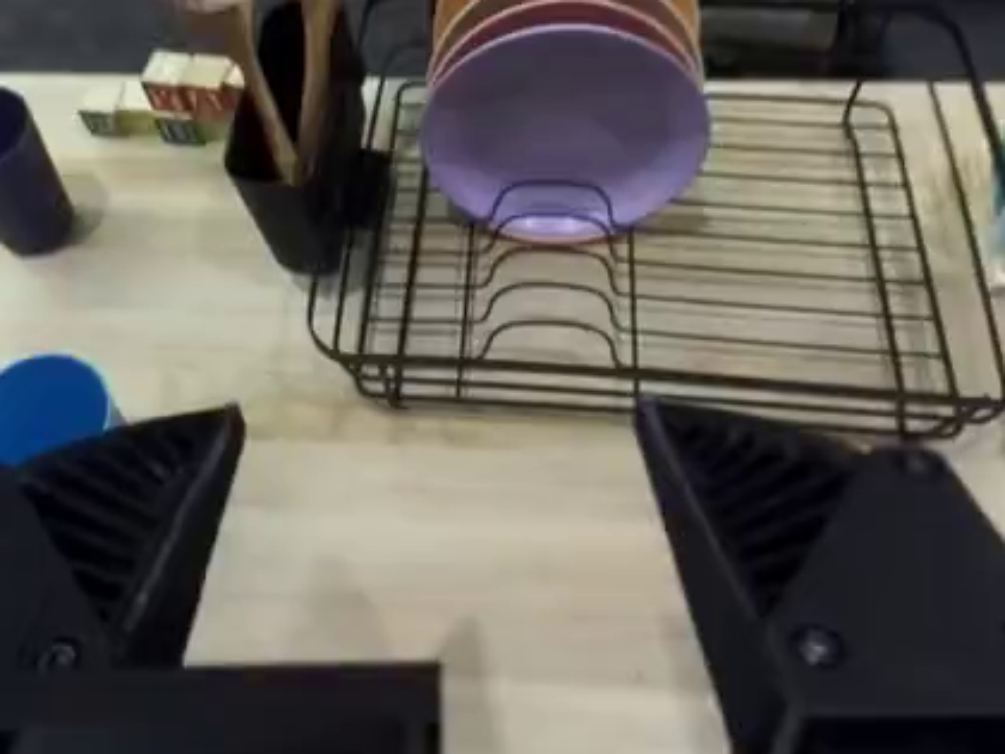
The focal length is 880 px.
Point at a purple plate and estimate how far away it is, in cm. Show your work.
Position in the image: (568, 111)
Opposite edges: (422, 132), (709, 132)
Size in the image = 709 - 422 = 287 px
True size ≈ 17.3 cm
Depth = focal length * true size / size in the image = 880 * 17.3 / 287 = 53.0 cm
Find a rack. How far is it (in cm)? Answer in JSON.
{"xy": [790, 302], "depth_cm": 58.4}
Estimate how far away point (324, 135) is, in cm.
52.4
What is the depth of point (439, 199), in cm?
63.5
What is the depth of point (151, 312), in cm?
59.9
